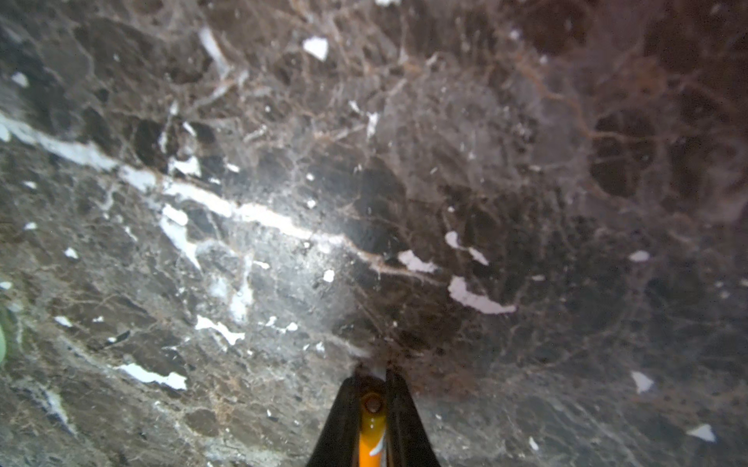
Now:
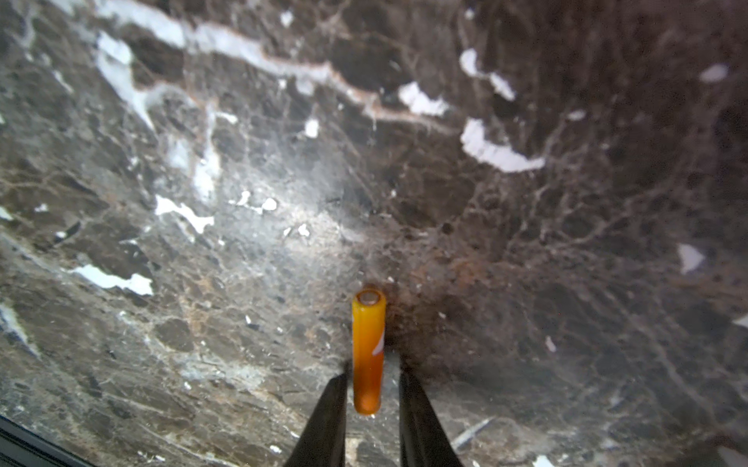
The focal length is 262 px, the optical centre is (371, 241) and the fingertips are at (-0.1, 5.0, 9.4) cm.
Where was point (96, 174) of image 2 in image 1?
[148, 297]
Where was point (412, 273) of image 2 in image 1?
[411, 383]
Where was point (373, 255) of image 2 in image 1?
[378, 368]
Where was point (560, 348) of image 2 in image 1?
[542, 447]
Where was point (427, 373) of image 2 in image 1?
[426, 463]
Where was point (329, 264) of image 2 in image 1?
[341, 373]
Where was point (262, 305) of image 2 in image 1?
[282, 402]
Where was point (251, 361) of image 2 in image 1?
[269, 446]
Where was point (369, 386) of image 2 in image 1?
out of view
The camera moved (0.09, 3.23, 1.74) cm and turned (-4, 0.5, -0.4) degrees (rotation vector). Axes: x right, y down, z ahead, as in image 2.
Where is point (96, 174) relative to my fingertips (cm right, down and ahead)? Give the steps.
In image 1: (148, 297)
Lens distortion: small
With the camera's turn undone = (148, 297) rotated by (4, -0.5, 0.4) degrees = (146, 277)
Shift in y = 277 - 174 = 103 px
Pixels from centre = 277 - 241 = 36 px
Depth = (focal length * move down - pixels from centre * move ahead) / shift = (262 * 3.23 - 36 * 1.74) / 103 = (846.26 - 62.64) / 103 = 783.62 / 103 = 7.6 cm
Right of the camera = (x - centre x) * depth / focal length = (96 - 371) * 7.6 / 262 = -8.0 cm
Down from the camera = (y - centre y) * depth / focal length = (174 - 241) * 7.6 / 262 = -1.9 cm
From the fingertips = (right, down, depth) - fingertips = (-8.0, -1.9, 7.6) - (-0.1, 5.0, 9.4) = (-7.9, -6.9, -1.8) cm
Between the fingers? no
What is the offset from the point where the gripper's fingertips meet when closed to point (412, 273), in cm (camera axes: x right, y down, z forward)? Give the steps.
In image 1: (411, 383)
Lens distortion: small, but non-square pixels can throw off triangulation
Depth ≈ 8.1 cm
Right of the camera = (x - centre x) * depth / focal length = (412 - 371) * 8.1 / 262 = 1.3 cm
Down from the camera = (y - centre y) * depth / focal length = (273 - 241) * 8.1 / 262 = 1.0 cm
From the fingertips = (right, down, depth) - fingertips = (1.3, 1.0, 8.1) - (-0.1, 5.0, 9.4) = (1.4, -4.0, -1.3) cm
Between the fingers? no
